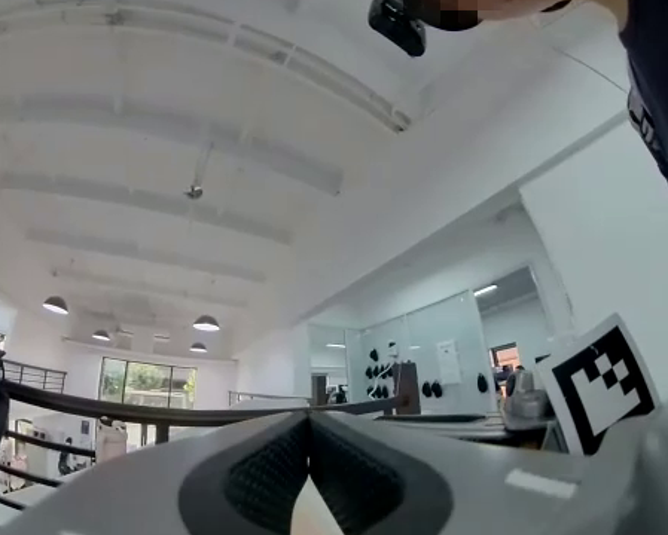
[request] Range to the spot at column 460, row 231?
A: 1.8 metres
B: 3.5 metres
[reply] A
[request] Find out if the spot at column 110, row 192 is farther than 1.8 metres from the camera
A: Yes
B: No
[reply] A
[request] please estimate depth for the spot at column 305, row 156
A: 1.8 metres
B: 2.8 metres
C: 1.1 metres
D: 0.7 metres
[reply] B
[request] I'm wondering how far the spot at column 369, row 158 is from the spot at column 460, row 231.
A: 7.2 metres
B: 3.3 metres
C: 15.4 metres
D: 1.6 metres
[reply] D
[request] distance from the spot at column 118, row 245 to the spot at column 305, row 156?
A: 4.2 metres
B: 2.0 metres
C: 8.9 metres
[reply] A
